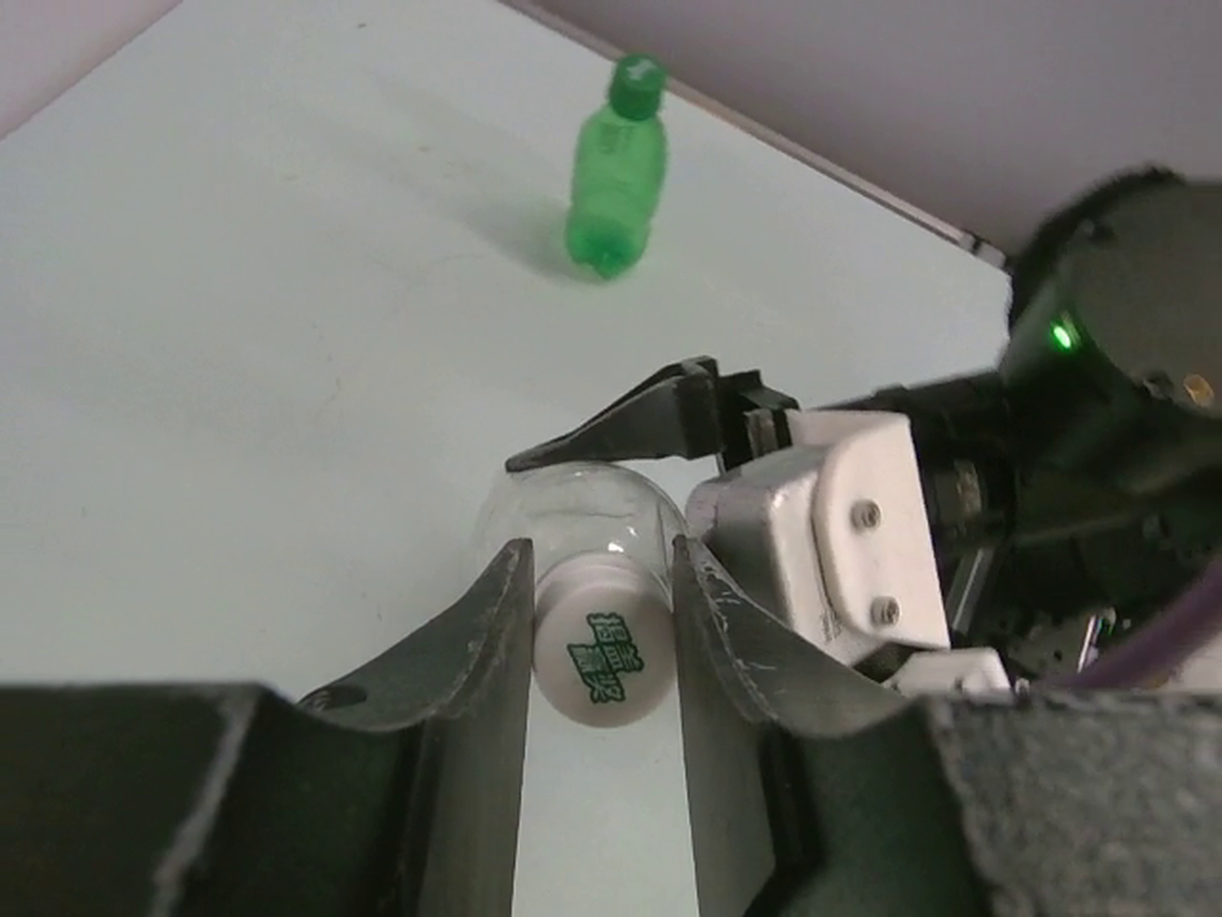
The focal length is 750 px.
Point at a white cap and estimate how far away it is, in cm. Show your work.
Position in the image: (604, 629)
Edges: (597, 555), (608, 727)
Span in pixels = sqrt((608 - 597)^2 + (727 - 555)^2) = 172 px
Physical span ≈ 3.4 cm
Depth = focal length * physical span / span in pixels = 750 * 3.4 / 172 = 14.8 cm
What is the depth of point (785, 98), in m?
0.65
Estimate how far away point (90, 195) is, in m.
0.51
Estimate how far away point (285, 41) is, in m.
0.58
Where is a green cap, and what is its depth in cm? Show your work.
Position in the image: (638, 81)
Edges: (611, 80), (661, 93)
Span in pixels = sqrt((661 - 611)^2 + (93 - 80)^2) = 52 px
Physical span ≈ 2.8 cm
Depth = focal length * physical span / span in pixels = 750 * 2.8 / 52 = 40.4 cm
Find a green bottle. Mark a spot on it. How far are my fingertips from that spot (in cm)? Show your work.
Where the fingertips would meet: at (608, 552), depth ≈ 14.9 cm
Green bottle: at (621, 142), depth ≈ 44.0 cm
Forward = object depth - fingertip depth = 44.0 - 14.9 = 29.1 cm
Right of the fingertips ≈ 0.4 cm
Down from the fingertips ≈ -20.8 cm
Total distance = sqrt(forward^2 + right^2 + down^2) = sqrt(29.1^2 + 0.4^2 + (-20.8)^2) = 35.8 cm
